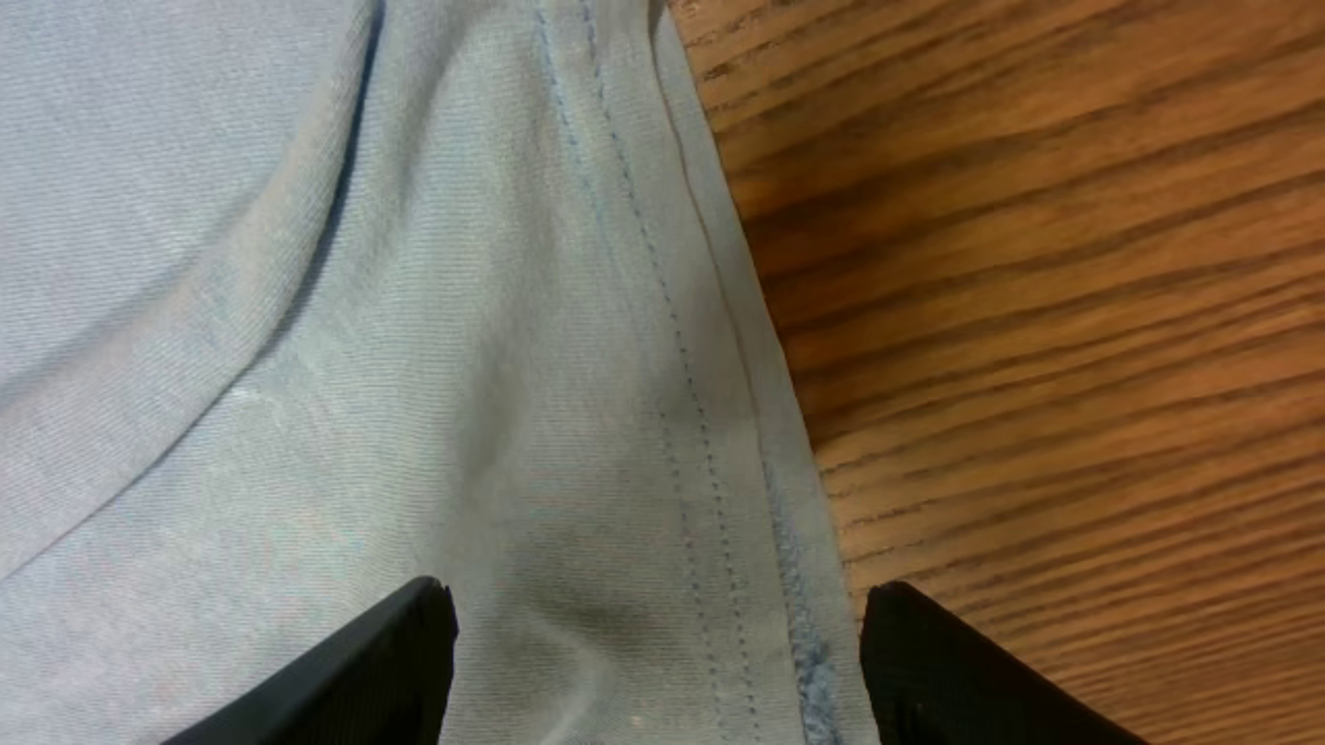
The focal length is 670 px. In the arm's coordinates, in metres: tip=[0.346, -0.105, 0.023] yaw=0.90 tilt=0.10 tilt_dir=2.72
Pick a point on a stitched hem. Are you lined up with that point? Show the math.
Stitched hem: at (709, 458)
Where the gripper would land: (661, 504)
Error right in the picture: about 0.009 m
Error up in the picture: about 0.010 m
Picture right, in the arm's axes = (cos(yaw), sin(yaw)) = (cos(0.90), sin(0.90)) = (0.622, 0.783)
Picture up, in the arm's axes = (-sin(yaw), cos(yaw)) = (-0.783, 0.622)
Move = error right * picture right + error up * picture up = 0.009 * (0.622, 0.783) + 0.010 * (-0.783, 0.622) = (-0.002, 0.013) m
New position = tip + move = (0.346, -0.105) + (-0.002, 0.013) = (0.344, -0.092) m
Distance to move = sqrt((-0.002)^2 + 0.013^2) = 0.013 m
Lined up (within 0.02 m)? 0.013 < 0.02, so yes
